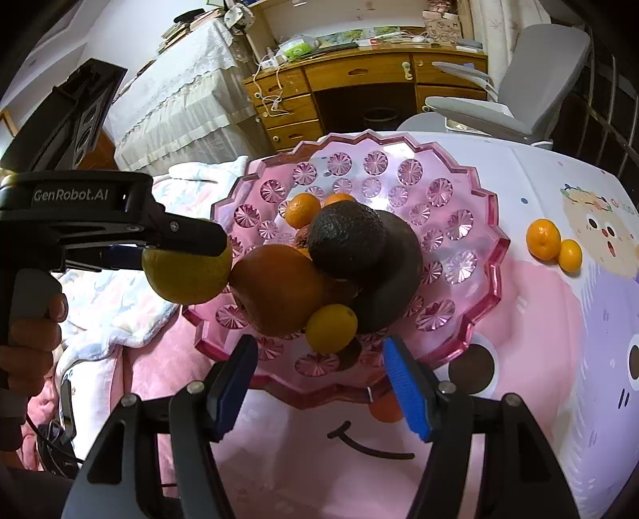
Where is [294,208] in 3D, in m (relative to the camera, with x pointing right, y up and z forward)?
(-0.027, 0.069, 0.242)

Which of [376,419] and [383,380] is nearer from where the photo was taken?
[383,380]

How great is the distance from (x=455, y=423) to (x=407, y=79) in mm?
1188

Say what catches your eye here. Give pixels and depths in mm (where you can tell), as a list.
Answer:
- small yellow citrus (332, 327): 150 mm
- cartoon tablecloth (559, 359)
- desk (360, 84): 850 mm
- large orange-red fruit (275, 287): 156 mm
- bowl (491, 248): 134 mm

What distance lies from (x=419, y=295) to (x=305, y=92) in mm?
1199

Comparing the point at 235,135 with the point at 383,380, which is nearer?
the point at 383,380

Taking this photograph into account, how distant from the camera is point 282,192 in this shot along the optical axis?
274mm

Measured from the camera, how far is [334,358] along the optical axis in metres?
0.155

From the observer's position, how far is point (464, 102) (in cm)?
33.3

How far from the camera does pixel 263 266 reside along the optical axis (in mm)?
160

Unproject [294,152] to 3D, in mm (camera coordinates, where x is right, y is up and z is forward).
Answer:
(-31, 149, 268)

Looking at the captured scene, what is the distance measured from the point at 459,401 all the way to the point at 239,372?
0.083 m

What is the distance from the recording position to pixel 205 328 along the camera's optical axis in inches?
6.58

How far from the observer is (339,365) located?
147 mm

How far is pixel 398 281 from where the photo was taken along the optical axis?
170 mm

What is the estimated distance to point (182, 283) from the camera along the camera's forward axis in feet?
0.446

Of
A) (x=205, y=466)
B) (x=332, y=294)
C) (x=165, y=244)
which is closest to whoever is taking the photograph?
(x=205, y=466)

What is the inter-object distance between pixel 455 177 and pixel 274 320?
0.193m
